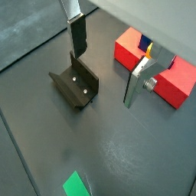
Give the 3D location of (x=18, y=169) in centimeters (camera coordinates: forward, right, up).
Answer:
(25.2, -16.4, -11.4)

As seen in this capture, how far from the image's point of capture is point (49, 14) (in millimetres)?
460

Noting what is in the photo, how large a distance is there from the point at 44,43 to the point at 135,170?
446mm

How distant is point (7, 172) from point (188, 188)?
0.378m

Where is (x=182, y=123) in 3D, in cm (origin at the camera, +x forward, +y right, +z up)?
(31.7, 23.3, -5.2)

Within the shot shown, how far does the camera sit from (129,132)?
30.8cm

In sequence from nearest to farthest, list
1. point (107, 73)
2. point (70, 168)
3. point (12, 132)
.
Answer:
point (70, 168), point (12, 132), point (107, 73)

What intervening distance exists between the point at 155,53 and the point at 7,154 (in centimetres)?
31.7

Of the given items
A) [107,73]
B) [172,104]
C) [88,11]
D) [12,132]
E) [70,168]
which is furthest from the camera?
[88,11]

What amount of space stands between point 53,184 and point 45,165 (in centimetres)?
3.8

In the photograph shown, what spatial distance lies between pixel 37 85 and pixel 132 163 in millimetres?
318

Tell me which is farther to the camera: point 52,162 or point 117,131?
point 117,131

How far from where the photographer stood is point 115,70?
0.399 meters

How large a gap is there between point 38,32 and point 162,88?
0.449 meters

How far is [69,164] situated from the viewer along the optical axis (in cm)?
27.5

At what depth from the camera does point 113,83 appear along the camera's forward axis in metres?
0.376

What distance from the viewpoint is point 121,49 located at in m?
0.379

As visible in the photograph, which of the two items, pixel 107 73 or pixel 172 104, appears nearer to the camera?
pixel 172 104

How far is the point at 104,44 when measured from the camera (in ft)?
1.497

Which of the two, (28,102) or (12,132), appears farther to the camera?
(28,102)

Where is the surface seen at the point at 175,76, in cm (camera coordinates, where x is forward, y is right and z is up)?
(31.6, 21.4, 4.2)

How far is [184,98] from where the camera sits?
30.2cm

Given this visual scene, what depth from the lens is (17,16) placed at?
41.2 cm
